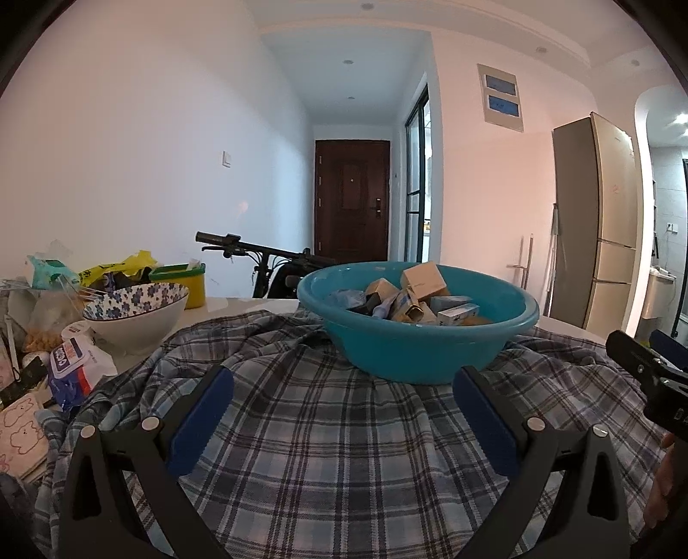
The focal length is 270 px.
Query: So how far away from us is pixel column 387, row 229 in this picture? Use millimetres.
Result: Roughly 4103 millimetres
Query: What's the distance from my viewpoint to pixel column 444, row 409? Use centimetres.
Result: Roughly 24.5 centimetres
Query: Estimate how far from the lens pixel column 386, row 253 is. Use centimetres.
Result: Roughly 421.1 centimetres
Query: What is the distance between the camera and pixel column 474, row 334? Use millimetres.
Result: Roughly 207 millimetres
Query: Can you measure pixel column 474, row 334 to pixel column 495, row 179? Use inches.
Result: Roughly 64.9 inches
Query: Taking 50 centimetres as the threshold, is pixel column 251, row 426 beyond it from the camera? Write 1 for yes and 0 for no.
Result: 0
